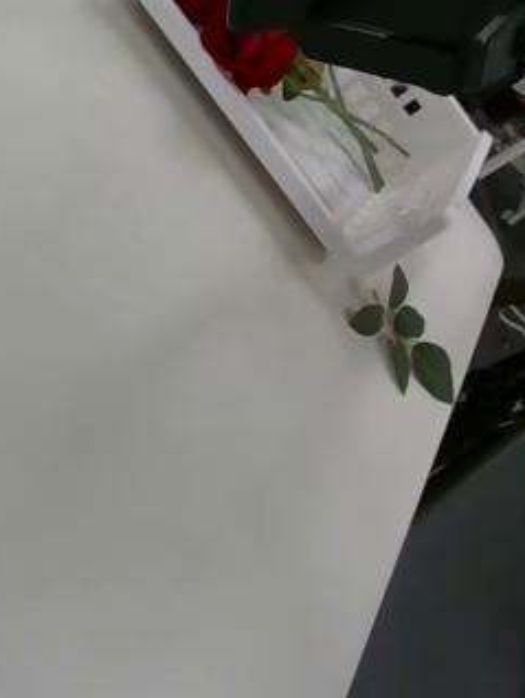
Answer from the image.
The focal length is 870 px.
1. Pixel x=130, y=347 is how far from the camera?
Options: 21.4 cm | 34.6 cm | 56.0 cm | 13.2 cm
56.0 cm
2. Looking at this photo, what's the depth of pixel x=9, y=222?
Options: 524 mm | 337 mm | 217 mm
524 mm
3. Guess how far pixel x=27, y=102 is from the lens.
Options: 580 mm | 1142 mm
580 mm
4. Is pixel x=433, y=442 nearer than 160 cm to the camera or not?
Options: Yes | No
Yes
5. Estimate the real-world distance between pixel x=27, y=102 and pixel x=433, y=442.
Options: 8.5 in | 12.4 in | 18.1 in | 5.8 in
18.1 in
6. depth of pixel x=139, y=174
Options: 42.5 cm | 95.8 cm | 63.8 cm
63.8 cm
